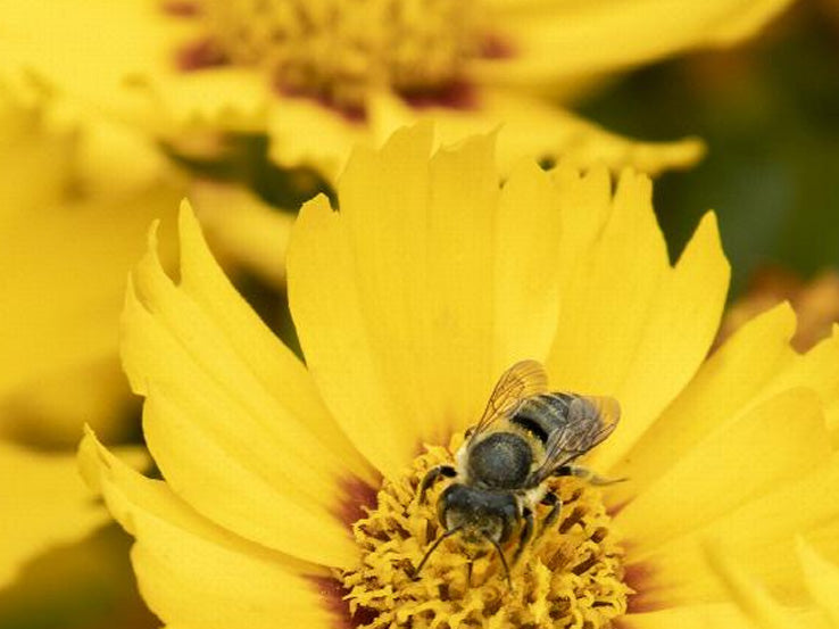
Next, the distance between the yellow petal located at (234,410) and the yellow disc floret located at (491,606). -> Just about 1.9 cm.
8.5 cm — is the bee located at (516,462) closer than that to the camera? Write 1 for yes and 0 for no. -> 0
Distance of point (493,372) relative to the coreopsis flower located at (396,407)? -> Around 0.6 cm.
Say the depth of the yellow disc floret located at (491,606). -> 21.5 cm or so.
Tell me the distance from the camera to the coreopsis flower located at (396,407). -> Close to 21.6 cm.
